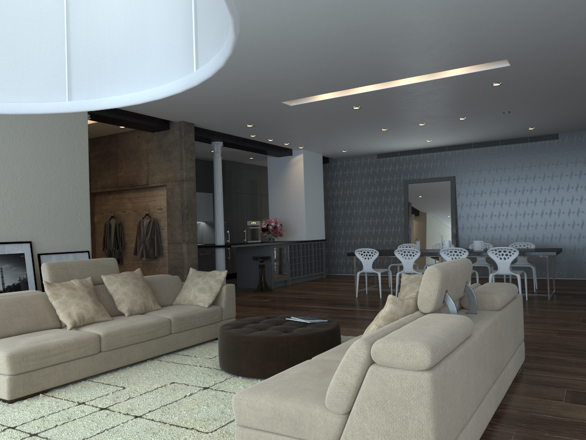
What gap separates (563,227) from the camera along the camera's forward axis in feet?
34.1

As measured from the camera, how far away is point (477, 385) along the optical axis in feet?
8.56

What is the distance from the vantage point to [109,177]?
9.16 meters

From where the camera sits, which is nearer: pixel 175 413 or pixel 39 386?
pixel 175 413

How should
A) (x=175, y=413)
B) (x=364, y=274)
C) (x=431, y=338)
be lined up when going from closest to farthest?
(x=431, y=338)
(x=175, y=413)
(x=364, y=274)

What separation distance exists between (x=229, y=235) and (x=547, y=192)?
7286 mm

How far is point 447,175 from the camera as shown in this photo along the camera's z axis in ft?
38.2

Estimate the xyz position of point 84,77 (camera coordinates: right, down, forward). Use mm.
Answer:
(-334, -228, 815)

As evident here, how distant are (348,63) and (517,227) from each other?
694cm

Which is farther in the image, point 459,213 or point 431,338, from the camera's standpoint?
point 459,213

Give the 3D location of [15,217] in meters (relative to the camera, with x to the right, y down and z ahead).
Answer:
(-3.18, -0.02, 5.82)

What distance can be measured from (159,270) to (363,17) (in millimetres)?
5735

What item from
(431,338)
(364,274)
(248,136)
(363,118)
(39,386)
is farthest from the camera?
(364,274)

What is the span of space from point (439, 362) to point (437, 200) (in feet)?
32.8

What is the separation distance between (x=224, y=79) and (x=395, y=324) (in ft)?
14.5

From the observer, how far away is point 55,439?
2876 millimetres

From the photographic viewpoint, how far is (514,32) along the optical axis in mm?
4893

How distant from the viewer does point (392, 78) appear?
627 centimetres

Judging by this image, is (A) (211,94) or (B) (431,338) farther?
(A) (211,94)

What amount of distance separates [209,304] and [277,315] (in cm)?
89

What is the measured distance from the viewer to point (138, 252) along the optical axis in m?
8.70

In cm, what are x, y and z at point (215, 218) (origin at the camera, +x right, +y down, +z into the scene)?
(-147, -3, 962)

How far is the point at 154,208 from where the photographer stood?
870 cm
